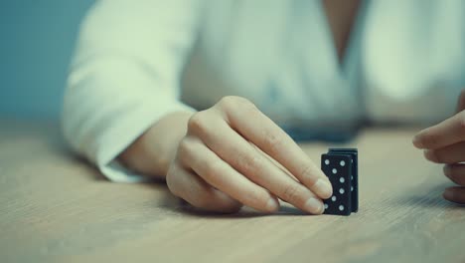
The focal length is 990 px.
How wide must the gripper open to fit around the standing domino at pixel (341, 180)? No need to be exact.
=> 2 cm
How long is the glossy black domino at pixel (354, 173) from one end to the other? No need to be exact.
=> 5 cm
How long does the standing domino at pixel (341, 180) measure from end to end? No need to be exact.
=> 5 cm
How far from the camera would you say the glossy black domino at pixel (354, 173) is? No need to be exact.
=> 73 cm
